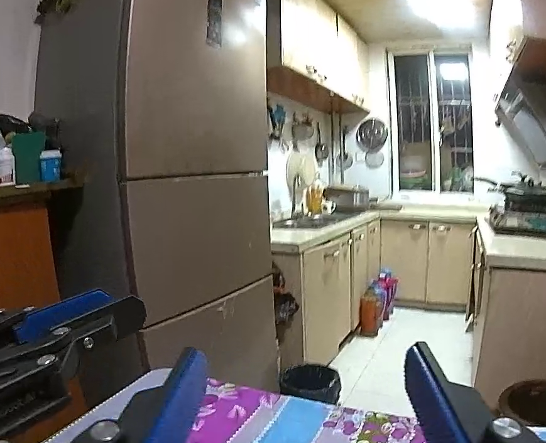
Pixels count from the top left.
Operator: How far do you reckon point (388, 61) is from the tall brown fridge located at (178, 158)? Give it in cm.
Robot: roughly 292.0cm
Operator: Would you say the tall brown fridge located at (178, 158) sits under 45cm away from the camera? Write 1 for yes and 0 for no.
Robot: 0
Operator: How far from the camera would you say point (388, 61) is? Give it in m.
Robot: roughly 3.210m
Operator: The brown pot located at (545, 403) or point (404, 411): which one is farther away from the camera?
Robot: point (404, 411)
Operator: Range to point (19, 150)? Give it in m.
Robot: roughly 0.785m
